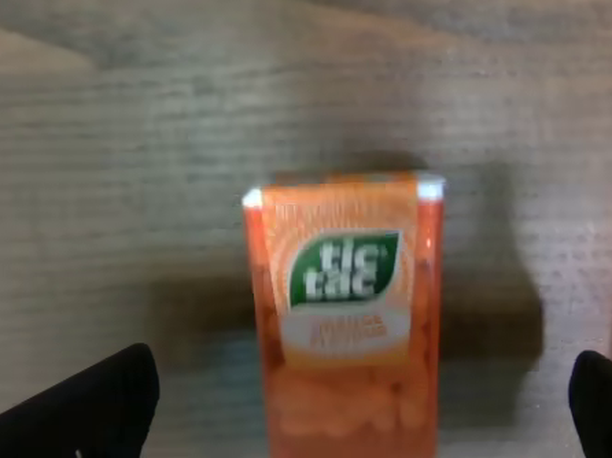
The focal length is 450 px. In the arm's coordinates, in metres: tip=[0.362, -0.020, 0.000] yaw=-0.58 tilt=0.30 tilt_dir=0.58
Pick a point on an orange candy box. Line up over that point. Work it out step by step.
Orange candy box: at (342, 322)
Going straight down, the gripper lands at: (355, 376)
Gap right in the image: about -0.003 m
Gap up in the image: about 0.015 m
Image right, in the arm's axes = (cos(yaw), sin(yaw)) = (cos(-0.58), sin(-0.58)) = (0.836, -0.548)
Image up, in the arm's axes = (-sin(yaw), cos(yaw)) = (0.548, 0.836)
Move = gap right * image right + gap up * image up = -0.003 * (0.836, -0.548) + 0.015 * (0.548, 0.836) = (0.006, 0.014) m
Target = tip + move = (0.362, -0.020) + (0.006, 0.014) = (0.368, -0.006) m
Distance to move = sqrt(0.006^2 + 0.014^2) = 0.015 m
Already lined up (within 0.02 m)? 0.015 < 0.02, so yes
